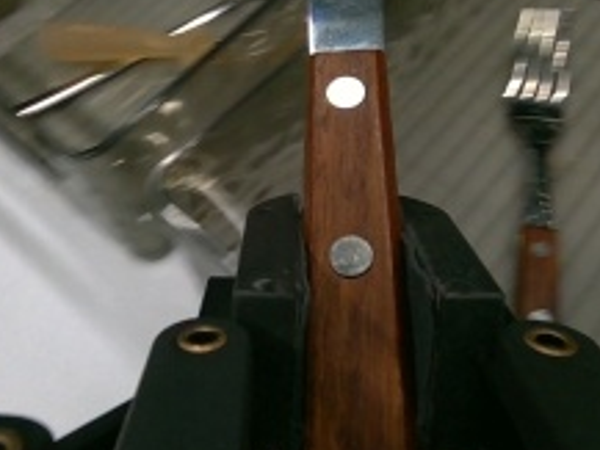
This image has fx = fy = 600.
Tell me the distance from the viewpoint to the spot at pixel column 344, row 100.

It's about 9.6 cm away.

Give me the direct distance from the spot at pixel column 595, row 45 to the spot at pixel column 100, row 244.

They're about 23.9 cm apart.

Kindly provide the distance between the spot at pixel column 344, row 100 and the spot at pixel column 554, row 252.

Straight line: 15.4 cm.

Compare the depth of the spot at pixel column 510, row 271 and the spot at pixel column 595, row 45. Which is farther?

It would be the spot at pixel column 595, row 45.

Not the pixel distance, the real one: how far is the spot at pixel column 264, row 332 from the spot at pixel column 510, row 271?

Just about 17.3 cm.

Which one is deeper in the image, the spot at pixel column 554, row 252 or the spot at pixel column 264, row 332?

Farther: the spot at pixel column 554, row 252

